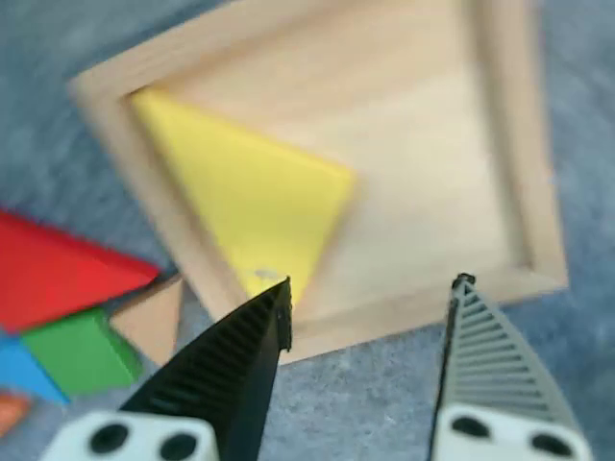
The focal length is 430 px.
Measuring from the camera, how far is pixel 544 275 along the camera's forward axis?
0.492 ft

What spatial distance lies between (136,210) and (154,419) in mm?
93

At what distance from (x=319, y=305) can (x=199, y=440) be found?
0.307 ft

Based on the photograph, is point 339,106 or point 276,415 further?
point 276,415

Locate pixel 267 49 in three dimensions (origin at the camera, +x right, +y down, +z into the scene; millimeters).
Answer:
(-11, -53, 126)

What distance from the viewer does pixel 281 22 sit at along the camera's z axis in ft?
0.40

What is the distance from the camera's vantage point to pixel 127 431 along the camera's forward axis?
7.4 cm

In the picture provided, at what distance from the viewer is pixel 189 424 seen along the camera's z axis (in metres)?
0.07

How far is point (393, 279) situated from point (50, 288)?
125mm

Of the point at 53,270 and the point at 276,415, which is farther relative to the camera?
the point at 276,415

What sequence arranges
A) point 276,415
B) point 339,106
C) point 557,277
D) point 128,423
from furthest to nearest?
1. point 276,415
2. point 557,277
3. point 339,106
4. point 128,423

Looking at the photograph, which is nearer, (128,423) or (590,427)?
(128,423)

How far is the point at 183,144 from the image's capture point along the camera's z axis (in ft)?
0.44

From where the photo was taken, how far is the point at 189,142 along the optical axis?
0.13 metres

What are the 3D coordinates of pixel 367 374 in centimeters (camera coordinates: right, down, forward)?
(2.5, 5.9, 17.9)

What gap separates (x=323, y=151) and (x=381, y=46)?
0.03 meters

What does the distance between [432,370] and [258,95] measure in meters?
0.12

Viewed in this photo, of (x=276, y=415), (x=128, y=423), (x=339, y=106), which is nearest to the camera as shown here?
(x=128, y=423)

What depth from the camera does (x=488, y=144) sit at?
13.2 centimetres

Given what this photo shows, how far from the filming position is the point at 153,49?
0.419 feet

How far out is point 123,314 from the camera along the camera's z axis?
0.16m

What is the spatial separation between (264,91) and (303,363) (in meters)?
0.11

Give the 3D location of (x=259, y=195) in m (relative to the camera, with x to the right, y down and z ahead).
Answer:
(-0.015, -0.011, 0.140)
